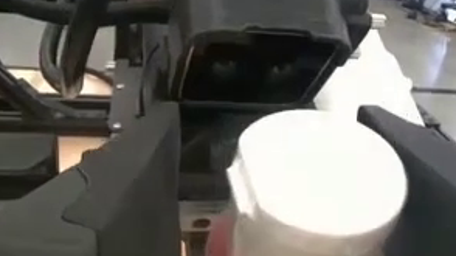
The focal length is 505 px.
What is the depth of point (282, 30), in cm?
13.6
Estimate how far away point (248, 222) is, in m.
0.082
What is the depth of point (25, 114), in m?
0.584
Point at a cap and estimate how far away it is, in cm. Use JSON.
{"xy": [318, 193], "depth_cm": 8.1}
